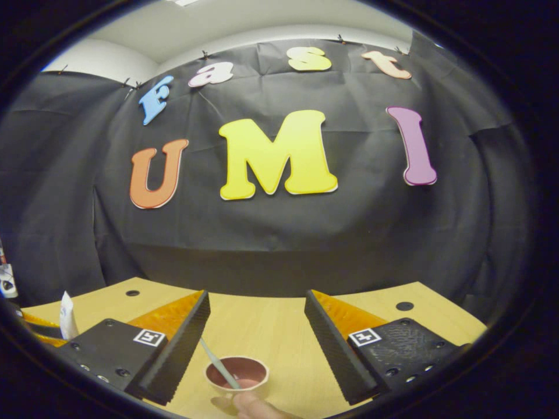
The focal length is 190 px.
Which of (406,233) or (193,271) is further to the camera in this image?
(193,271)

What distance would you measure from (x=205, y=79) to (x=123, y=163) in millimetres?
597

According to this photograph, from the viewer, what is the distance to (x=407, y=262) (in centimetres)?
44.8

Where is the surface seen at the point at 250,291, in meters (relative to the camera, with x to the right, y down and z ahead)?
(-0.081, 0.282, 0.507)

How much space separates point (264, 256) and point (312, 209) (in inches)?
7.81

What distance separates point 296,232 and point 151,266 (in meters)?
0.542

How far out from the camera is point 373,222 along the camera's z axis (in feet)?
1.534

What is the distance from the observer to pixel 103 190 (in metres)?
0.568

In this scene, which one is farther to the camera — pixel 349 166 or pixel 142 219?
pixel 142 219

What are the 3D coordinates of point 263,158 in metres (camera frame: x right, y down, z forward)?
(-0.046, -0.175, 0.544)

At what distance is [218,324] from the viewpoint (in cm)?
34.2

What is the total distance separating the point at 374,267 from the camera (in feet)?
1.532

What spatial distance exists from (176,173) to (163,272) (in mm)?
407

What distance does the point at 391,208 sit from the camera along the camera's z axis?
18.02 inches

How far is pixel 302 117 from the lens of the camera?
53.3 centimetres

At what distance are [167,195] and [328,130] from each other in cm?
58.4

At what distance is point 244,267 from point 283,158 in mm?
380

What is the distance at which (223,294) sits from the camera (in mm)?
514

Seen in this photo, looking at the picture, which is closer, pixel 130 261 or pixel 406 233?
pixel 406 233

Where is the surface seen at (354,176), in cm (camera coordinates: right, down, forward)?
(21.3, -10.6, 48.5)

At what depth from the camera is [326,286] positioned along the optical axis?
1.593ft
